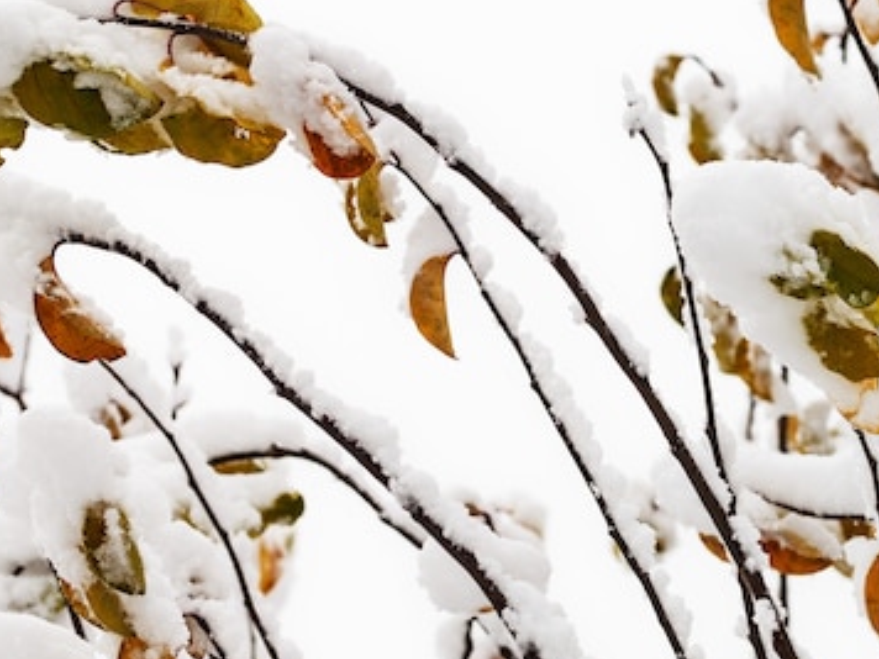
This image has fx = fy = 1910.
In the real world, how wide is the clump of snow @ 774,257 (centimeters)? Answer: A gripper closing on the clump of snow @ 774,257 needs an opening of about 5 cm.
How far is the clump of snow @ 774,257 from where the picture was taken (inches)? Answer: The range from the camera to the clump of snow @ 774,257 is 22 in.
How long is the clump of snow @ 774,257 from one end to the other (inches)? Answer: The span of the clump of snow @ 774,257 along its longest direction is 4 in.
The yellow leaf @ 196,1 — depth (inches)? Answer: Relative to the camera, the yellow leaf @ 196,1 sits at a depth of 25 in.
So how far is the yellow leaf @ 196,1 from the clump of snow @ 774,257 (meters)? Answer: A straight line from the yellow leaf @ 196,1 to the clump of snow @ 774,257 would be 0.21 m long.
